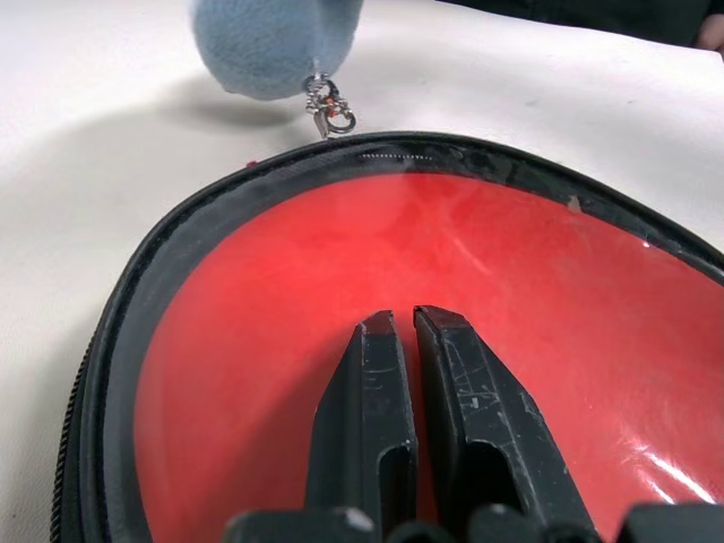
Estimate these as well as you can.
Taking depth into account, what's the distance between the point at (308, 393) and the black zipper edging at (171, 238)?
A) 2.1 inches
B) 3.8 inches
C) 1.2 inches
A
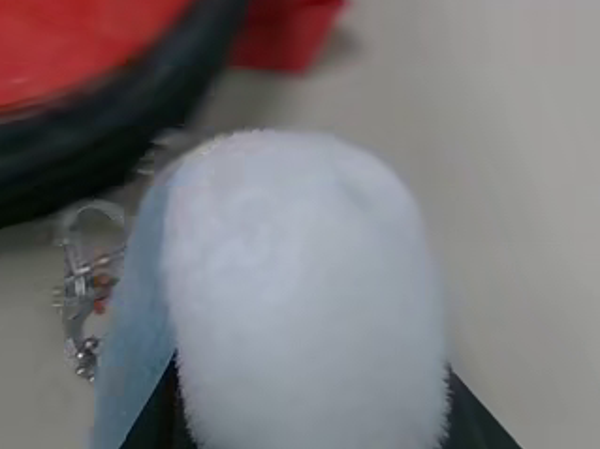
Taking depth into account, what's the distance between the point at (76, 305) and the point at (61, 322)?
0.2 inches
